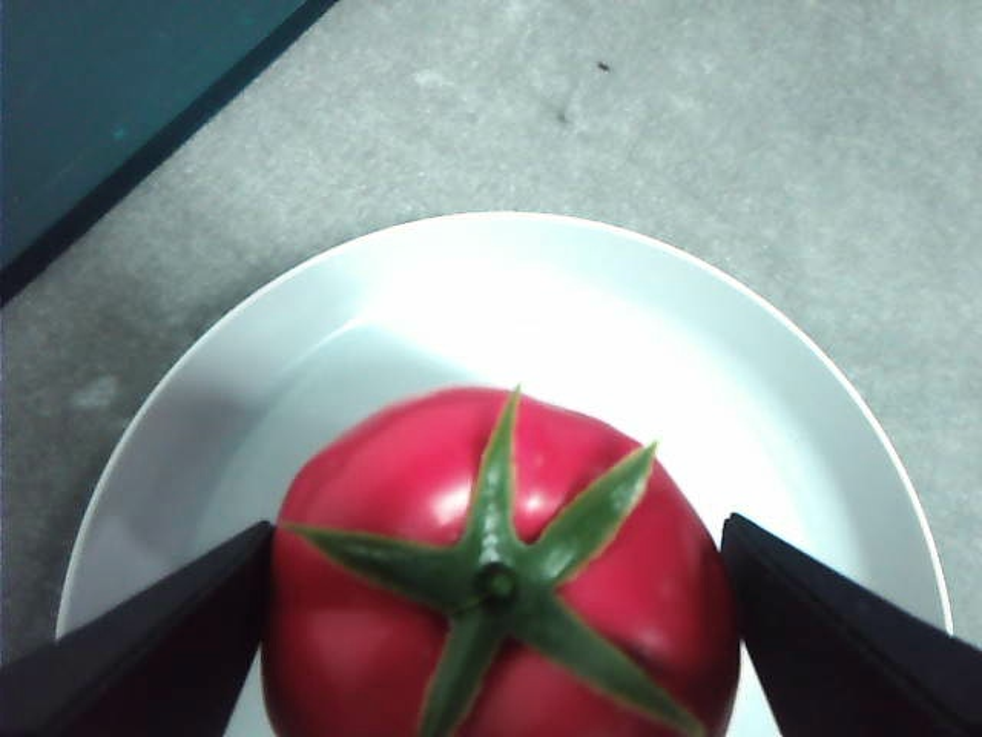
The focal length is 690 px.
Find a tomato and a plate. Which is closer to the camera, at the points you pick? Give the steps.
Tomato: pixel (418, 622), depth: about 9.7 cm
Plate: pixel (616, 326), depth: about 18.5 cm
Depths: 9.7 < 18.5
Closer: tomato
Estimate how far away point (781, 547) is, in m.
0.106
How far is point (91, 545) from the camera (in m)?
0.145
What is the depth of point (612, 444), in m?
0.112
